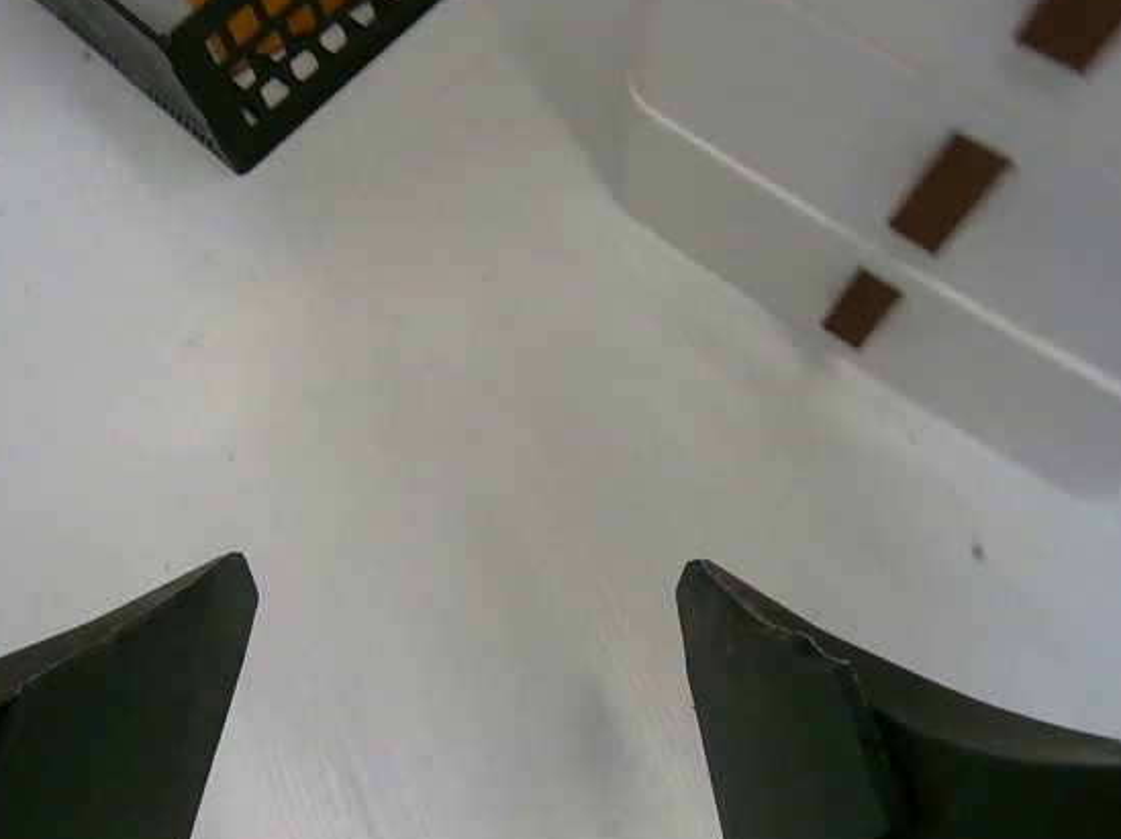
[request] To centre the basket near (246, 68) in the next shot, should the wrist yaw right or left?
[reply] left
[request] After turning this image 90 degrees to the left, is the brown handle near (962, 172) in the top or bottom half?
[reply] top
